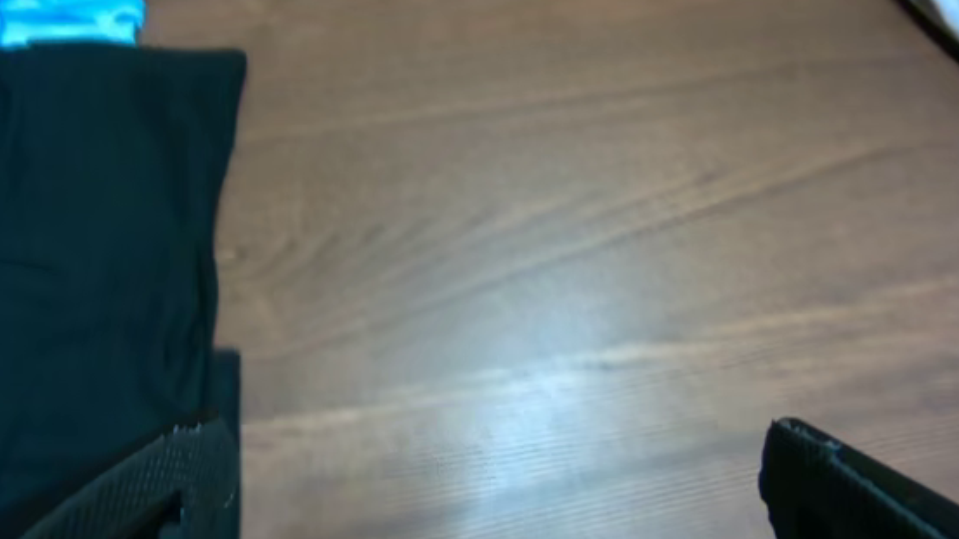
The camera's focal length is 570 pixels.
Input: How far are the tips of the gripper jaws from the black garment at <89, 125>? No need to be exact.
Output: I estimate 45 cm.
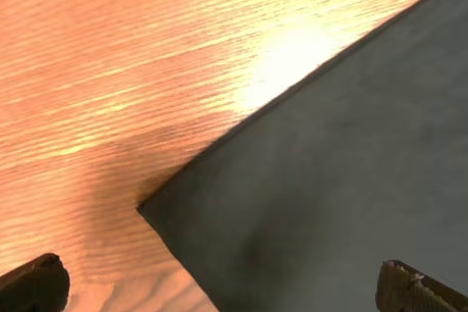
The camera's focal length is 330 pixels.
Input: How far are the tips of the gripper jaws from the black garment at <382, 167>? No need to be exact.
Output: I estimate 15 cm.
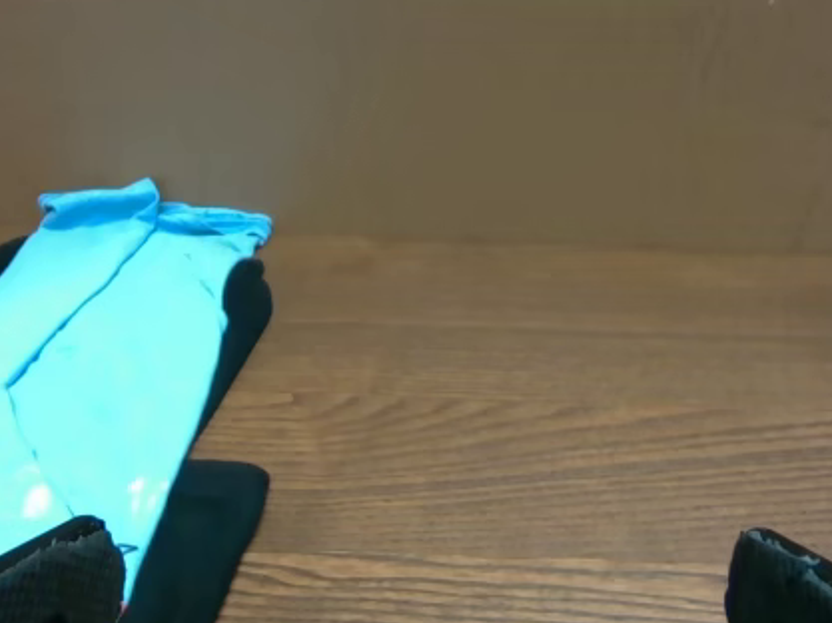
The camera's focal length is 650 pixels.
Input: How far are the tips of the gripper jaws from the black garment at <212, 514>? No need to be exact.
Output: I estimate 24 cm.
